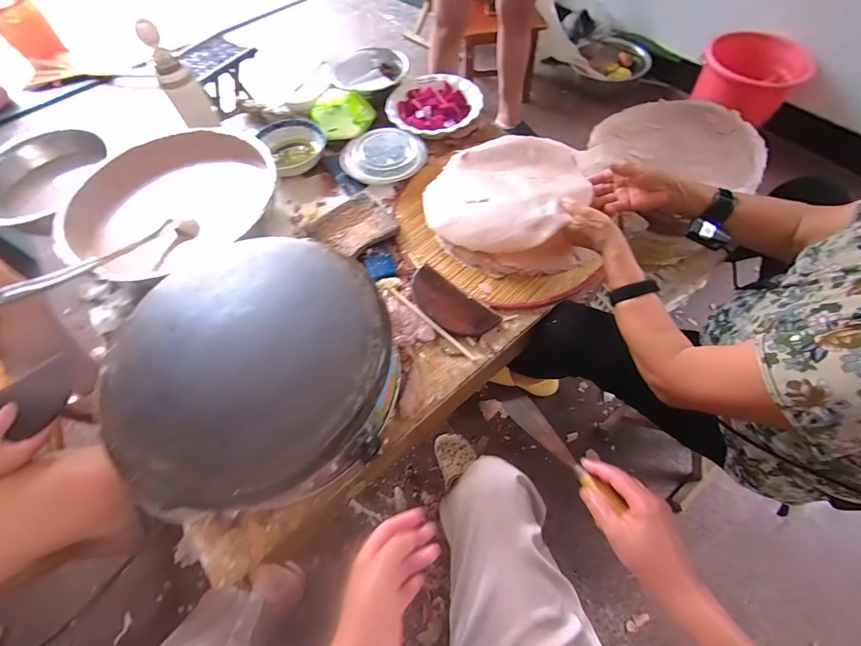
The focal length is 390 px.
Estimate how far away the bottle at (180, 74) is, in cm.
85.1
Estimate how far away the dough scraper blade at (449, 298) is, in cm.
66.4
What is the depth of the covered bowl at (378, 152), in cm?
85.7
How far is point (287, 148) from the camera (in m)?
0.872
